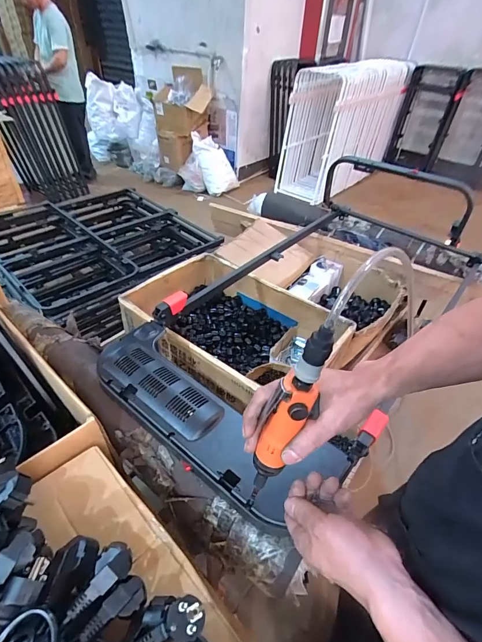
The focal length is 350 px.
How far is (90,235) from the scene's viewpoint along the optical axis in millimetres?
1911

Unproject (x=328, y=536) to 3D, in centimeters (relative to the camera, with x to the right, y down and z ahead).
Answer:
(9.5, 23.3, 36.0)

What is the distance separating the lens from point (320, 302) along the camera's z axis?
1.16m

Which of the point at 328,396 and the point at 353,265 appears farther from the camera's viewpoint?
the point at 353,265

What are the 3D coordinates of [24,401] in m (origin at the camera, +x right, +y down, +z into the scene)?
(-0.383, 0.144, 0.593)

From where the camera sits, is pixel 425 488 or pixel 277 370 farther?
pixel 277 370

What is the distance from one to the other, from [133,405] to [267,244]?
2.558ft

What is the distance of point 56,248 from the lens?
6.209ft

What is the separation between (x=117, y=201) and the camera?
2445 millimetres

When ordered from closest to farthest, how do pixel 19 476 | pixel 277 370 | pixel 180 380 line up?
pixel 19 476
pixel 180 380
pixel 277 370

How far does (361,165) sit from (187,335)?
804mm

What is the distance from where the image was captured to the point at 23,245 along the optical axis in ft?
6.91

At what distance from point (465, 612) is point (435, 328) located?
0.935ft

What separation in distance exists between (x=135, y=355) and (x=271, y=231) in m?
0.76

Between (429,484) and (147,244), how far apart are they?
7.147 feet

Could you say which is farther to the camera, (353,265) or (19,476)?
(353,265)

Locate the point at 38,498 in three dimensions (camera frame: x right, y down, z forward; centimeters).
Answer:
(-26.5, 23.3, 42.9)

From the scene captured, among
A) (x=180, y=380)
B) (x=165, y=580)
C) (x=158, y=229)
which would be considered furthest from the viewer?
(x=158, y=229)

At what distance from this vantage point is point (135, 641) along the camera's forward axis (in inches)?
12.28

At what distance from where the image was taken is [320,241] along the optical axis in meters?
1.20

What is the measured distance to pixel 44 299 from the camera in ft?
6.12

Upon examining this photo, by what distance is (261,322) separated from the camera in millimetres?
1010
